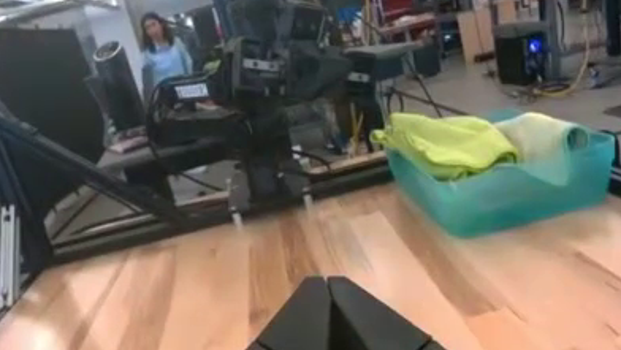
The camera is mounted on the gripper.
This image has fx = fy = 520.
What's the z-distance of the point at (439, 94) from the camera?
497.2 centimeters
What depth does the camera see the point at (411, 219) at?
62.5 centimeters
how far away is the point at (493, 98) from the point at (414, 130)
408.0 centimeters
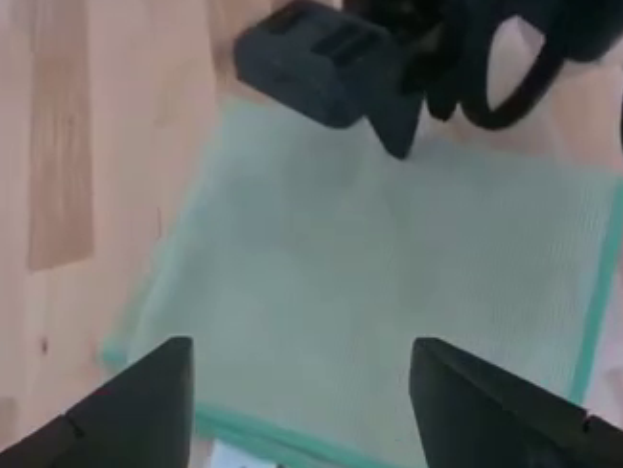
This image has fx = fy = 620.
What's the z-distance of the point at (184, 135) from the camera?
37.8 centimeters
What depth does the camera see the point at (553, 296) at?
29.8 centimeters
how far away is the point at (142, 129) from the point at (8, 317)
14.1 centimeters
